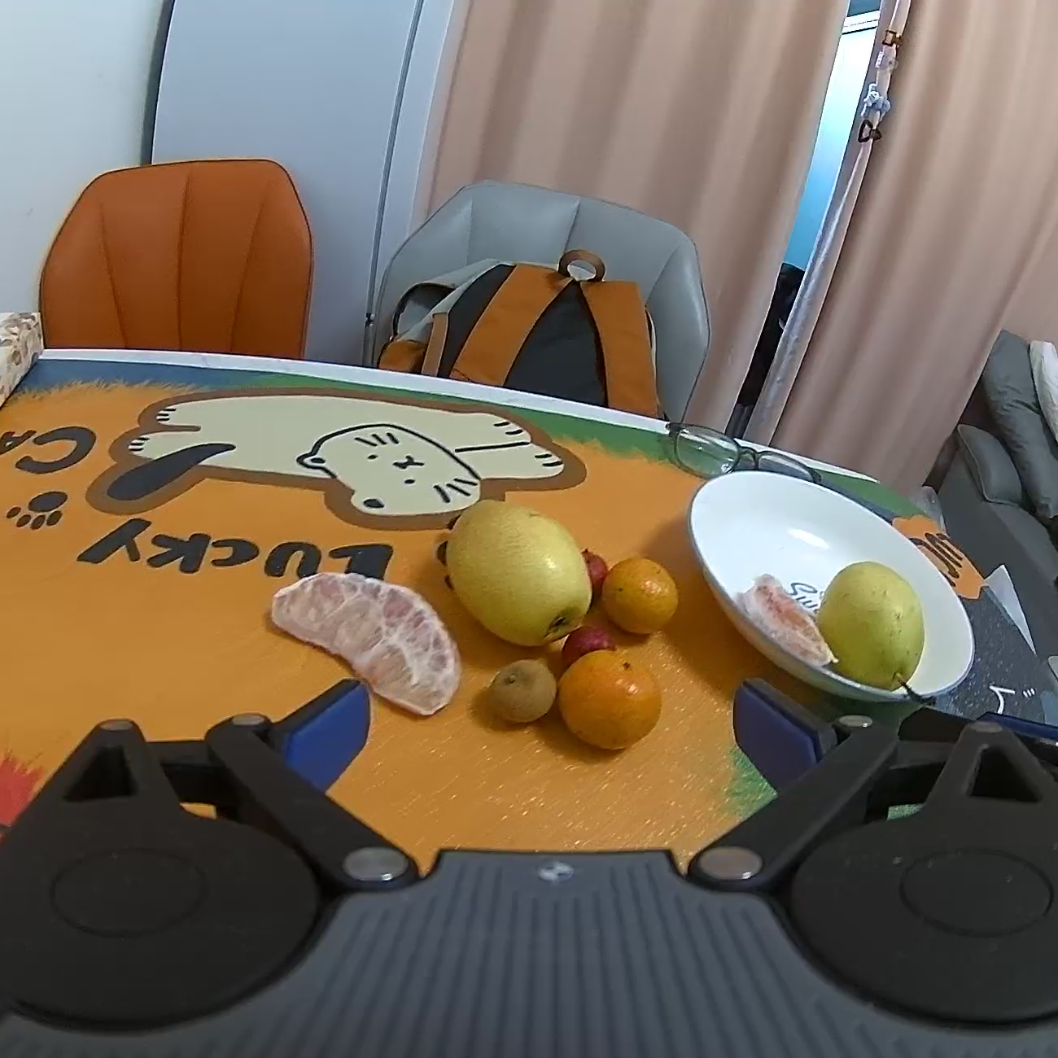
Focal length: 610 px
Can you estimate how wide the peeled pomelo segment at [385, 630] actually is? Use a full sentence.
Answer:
For the peeled pomelo segment at [385, 630], the width is 4.3 centimetres.
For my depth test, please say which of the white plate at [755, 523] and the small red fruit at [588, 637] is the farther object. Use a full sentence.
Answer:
Comparing how far the white plate at [755, 523] and the small red fruit at [588, 637] are from the camera, the farther is the white plate.
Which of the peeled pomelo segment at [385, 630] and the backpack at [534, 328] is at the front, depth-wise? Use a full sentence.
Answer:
Of the backpack at [534, 328] and the peeled pomelo segment at [385, 630], the one nearer the lens is the peeled pomelo segment.
